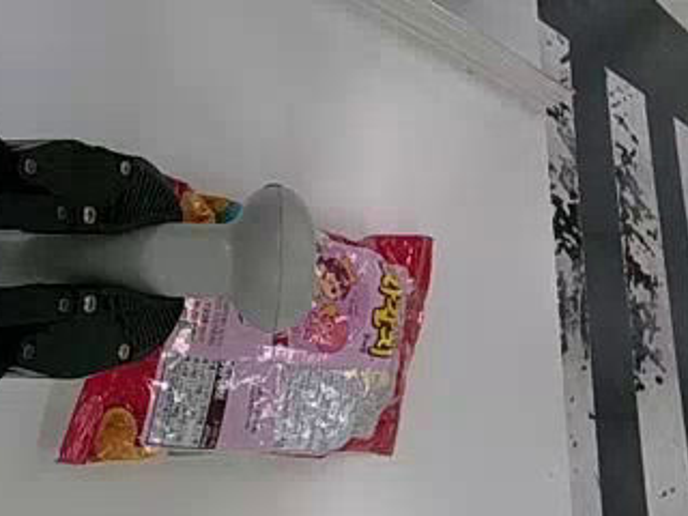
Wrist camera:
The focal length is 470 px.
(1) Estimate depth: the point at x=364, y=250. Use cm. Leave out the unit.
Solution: 33.3
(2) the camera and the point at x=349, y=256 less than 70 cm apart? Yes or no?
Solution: yes
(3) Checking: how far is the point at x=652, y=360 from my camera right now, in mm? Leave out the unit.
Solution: 2177
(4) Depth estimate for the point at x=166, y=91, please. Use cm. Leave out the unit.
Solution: 33.7
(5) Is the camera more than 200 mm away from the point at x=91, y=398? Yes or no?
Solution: yes
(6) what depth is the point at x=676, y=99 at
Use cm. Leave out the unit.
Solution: 293.5
